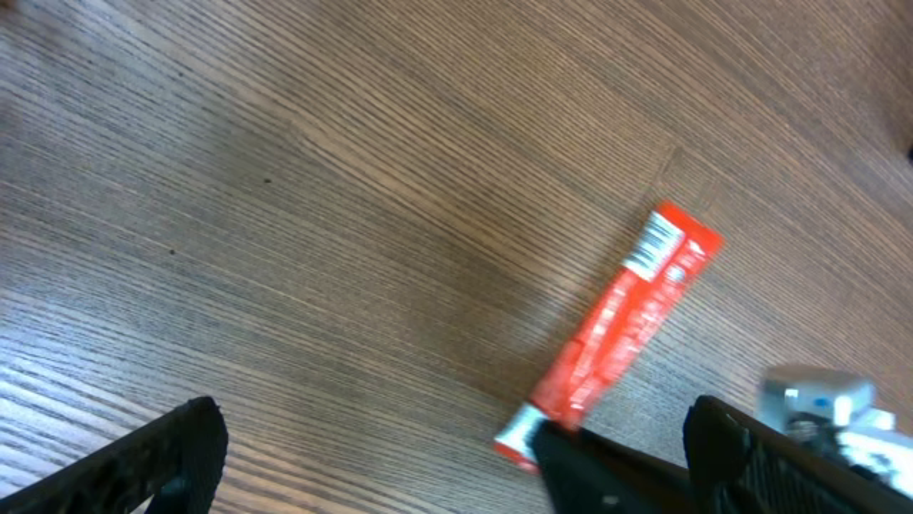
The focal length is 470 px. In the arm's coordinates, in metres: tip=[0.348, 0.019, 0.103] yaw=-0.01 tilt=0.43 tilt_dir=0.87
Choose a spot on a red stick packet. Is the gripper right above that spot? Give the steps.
Red stick packet: pixel (679, 244)
Going straight down, the gripper lands at: (382, 299)
Error right in the picture ≈ 0.155 m
Error up in the picture ≈ 0.022 m
Picture right, in the arm's axes = (cos(yaw), sin(yaw)) = (cos(-0.01), sin(-0.01)) = (1.000, -0.010)
Picture up, in the arm's axes = (-sin(yaw), cos(yaw)) = (0.010, 1.000)
Move = error right × picture right + error up × picture up = 0.155 × (1.000, -0.010) + 0.022 × (0.010, 1.000) = (0.155, 0.020) m
Goal = tip + move = (0.348, 0.019) + (0.155, 0.020) = (0.503, 0.039) m
Distance to move = √(0.155² + 0.020²) = 0.156 m
Lined up (within 0.02 m)? 0.156 ≥ 0.02, so no
